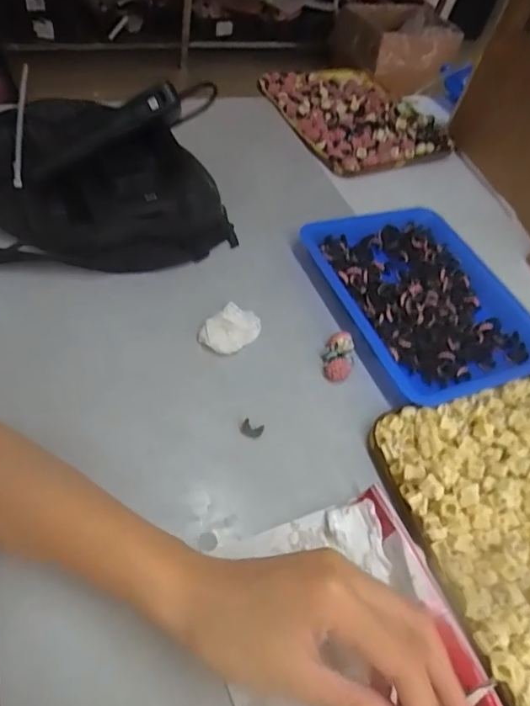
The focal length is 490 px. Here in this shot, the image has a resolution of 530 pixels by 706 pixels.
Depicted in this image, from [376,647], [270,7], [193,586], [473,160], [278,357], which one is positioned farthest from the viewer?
[270,7]

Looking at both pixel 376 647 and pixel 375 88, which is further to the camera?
pixel 375 88

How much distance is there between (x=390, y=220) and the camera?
524mm

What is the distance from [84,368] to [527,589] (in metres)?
0.333

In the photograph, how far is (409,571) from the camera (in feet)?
1.010

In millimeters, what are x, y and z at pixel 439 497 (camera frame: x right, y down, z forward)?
(115, 96, 337)

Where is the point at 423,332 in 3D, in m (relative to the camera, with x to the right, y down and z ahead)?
(0.139, -0.019, 0.442)

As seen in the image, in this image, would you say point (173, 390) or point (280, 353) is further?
point (280, 353)

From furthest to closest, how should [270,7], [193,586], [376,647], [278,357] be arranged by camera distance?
1. [270,7]
2. [278,357]
3. [193,586]
4. [376,647]

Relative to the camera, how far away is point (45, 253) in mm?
416

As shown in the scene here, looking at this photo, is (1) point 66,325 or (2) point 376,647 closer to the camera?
(2) point 376,647

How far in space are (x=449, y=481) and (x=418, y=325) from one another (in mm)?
157

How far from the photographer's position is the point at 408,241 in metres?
0.516

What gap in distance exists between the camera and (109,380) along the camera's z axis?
0.365m

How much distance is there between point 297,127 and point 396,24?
6.862 ft

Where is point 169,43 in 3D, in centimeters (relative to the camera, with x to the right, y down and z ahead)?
(-41.7, -135.5, 205.5)

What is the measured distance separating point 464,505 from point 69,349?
1.000 ft

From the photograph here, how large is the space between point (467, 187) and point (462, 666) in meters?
0.615

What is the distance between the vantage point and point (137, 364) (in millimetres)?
380

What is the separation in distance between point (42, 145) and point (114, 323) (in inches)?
7.27

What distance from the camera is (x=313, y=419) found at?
39.3 centimetres

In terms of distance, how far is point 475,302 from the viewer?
0.484 meters

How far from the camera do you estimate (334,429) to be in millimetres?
391
